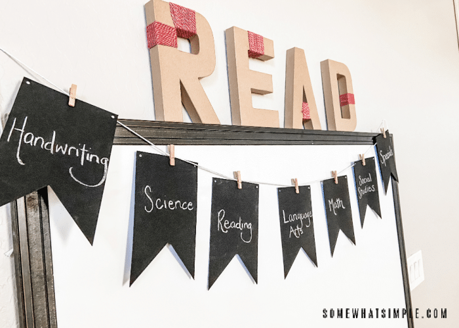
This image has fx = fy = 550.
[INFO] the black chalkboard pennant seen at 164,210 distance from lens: 79.0cm
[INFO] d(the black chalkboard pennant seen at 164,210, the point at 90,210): 11.9cm
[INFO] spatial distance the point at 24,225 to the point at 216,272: 29.8cm
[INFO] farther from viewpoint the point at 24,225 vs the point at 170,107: the point at 170,107
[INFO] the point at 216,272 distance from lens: 84.6cm
